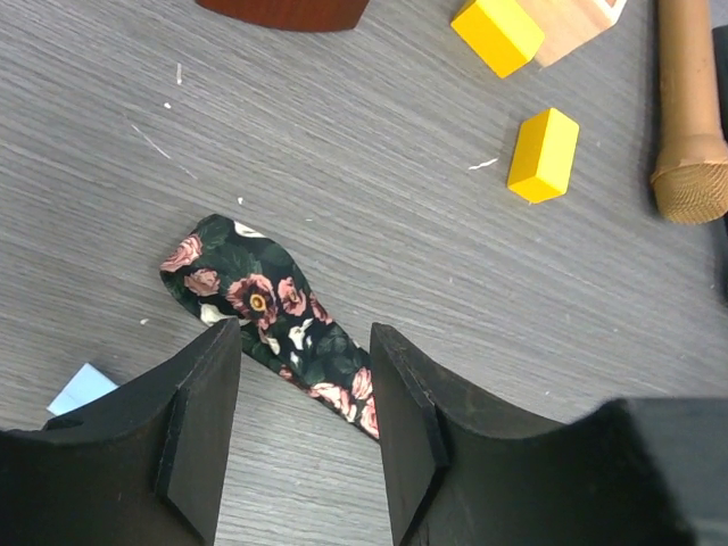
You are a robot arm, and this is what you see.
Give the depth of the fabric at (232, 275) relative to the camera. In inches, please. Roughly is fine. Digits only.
8
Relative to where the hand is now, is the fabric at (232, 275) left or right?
left
